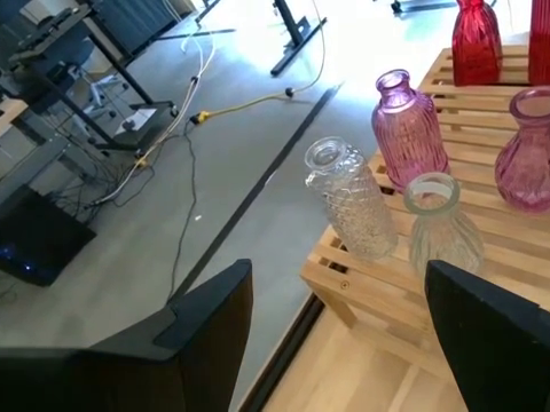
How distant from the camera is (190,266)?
6.631 ft

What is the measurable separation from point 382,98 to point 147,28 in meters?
5.106

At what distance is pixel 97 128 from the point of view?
9.943 ft

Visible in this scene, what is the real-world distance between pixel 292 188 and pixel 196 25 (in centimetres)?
344.1

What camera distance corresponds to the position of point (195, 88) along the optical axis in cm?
346.1

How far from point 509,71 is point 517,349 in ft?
1.575

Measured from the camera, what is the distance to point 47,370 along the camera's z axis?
3.6 centimetres

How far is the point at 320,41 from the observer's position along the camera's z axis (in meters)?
2.968

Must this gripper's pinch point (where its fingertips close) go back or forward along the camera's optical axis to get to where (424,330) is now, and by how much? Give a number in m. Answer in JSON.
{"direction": "forward", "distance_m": 0.194}

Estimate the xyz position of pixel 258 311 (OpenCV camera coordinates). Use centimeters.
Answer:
(-7.0, 46.5, 163.2)

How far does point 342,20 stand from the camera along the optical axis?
3.042 metres

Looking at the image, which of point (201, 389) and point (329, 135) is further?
point (329, 135)

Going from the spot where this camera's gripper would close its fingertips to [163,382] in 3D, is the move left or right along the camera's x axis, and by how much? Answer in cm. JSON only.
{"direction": "left", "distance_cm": 3.5}

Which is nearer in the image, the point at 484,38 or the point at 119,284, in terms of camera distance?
the point at 484,38

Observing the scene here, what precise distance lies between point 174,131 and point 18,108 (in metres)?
1.033

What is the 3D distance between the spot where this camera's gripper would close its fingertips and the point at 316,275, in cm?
28.3

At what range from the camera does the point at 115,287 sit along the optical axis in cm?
220.0

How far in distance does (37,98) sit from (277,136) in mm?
1866

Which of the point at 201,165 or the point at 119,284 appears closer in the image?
the point at 119,284

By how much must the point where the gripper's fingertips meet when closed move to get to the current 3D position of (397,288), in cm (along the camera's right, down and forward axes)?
(9.4, 5.7, 22.5)

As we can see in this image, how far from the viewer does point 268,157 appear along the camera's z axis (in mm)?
2319

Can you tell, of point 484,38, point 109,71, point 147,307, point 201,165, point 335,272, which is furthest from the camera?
point 109,71

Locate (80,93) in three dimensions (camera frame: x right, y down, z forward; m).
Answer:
(-2.028, -1.185, 4.048)

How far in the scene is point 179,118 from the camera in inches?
126.07

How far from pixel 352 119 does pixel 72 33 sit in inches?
80.00

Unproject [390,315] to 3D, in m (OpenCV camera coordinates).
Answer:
(0.103, 0.098, 0.323)

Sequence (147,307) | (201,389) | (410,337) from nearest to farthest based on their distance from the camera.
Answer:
(201,389) → (410,337) → (147,307)
